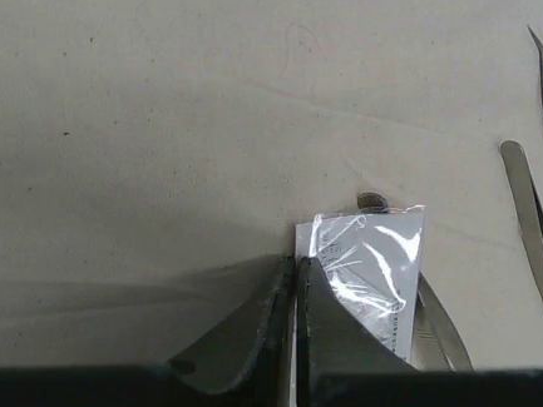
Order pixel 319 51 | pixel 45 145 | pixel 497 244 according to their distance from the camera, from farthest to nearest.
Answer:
pixel 497 244 → pixel 319 51 → pixel 45 145

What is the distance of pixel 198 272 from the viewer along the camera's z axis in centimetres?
13.5

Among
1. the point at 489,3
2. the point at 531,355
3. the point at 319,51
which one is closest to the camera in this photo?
the point at 319,51

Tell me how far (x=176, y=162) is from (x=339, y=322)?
61 millimetres

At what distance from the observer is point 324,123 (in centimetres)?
14.8

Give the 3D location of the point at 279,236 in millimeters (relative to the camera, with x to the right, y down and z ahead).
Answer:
(2, 10, 146)

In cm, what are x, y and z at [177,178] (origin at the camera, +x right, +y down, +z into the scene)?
(-2.4, -0.7, 12.8)

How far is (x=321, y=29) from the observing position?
0.14 meters

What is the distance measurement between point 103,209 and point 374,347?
0.07 m

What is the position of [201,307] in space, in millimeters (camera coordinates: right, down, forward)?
(-19, 28, 137)

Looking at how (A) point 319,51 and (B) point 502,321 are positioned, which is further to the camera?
(B) point 502,321

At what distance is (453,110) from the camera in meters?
0.18

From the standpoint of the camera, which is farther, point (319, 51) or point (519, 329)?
point (519, 329)

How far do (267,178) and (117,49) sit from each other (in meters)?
0.05

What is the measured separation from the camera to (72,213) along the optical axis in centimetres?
11.8

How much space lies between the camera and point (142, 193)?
125 mm

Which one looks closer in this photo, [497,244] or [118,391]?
[118,391]

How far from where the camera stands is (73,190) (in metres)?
0.12

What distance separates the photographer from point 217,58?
12.9cm

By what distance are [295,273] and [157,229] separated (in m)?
0.04

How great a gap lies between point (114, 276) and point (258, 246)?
0.130 feet

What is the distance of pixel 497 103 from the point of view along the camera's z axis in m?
0.19
